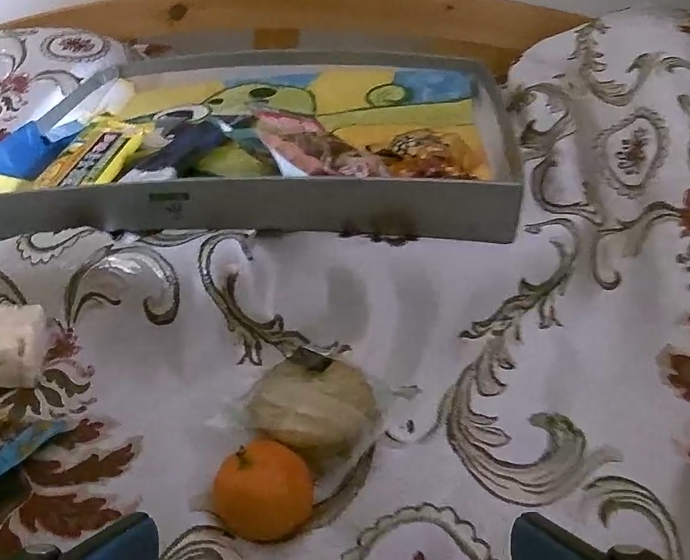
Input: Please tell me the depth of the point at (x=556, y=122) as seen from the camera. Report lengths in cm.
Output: approximately 35.6cm
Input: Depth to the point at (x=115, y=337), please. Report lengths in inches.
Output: approximately 10.2in
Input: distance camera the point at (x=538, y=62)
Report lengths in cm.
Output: approximately 43.6cm
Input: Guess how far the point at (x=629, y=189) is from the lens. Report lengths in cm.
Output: approximately 30.7cm
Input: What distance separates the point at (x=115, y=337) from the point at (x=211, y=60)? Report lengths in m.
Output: approximately 0.326m
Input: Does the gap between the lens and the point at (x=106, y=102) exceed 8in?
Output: yes
